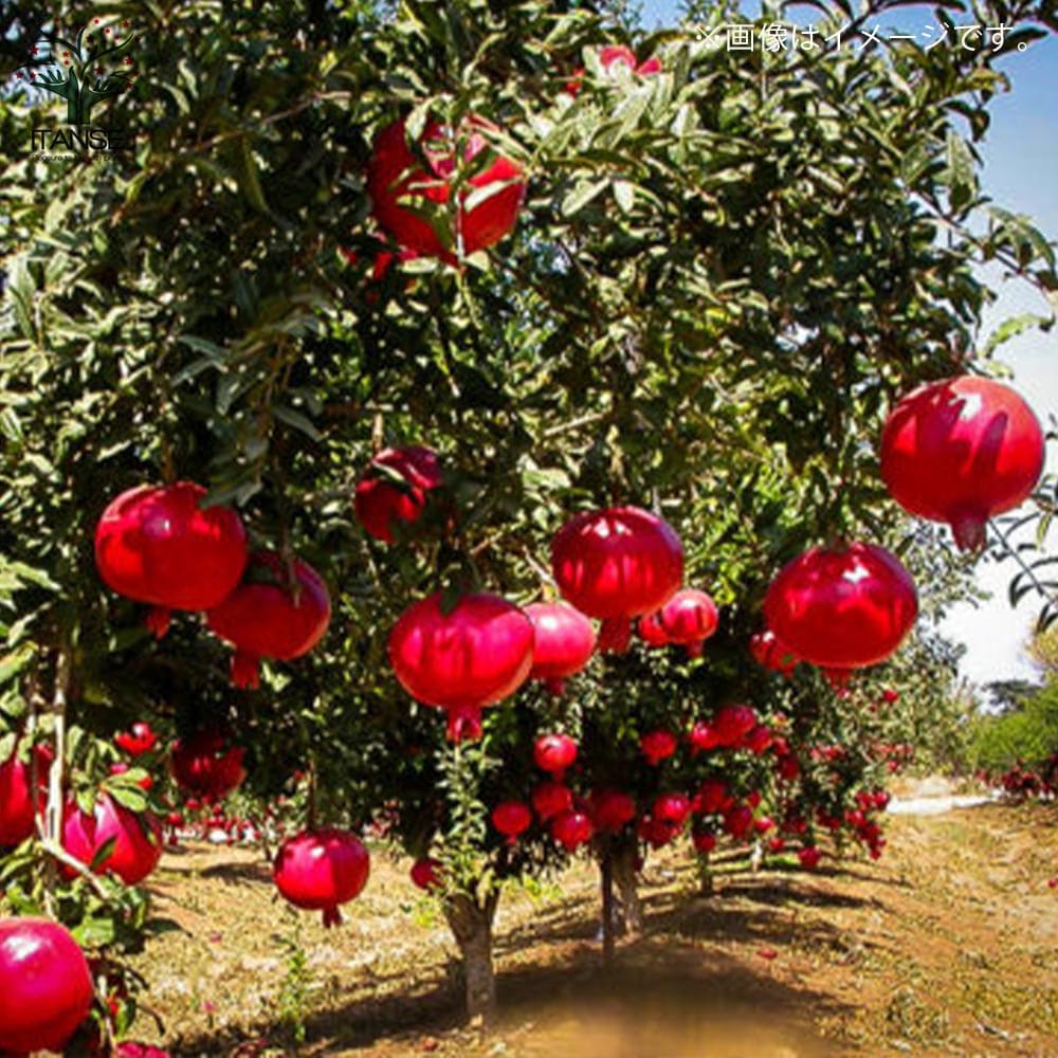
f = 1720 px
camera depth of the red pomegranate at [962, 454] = 112.1 centimetres
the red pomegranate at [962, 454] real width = 10.9 centimetres
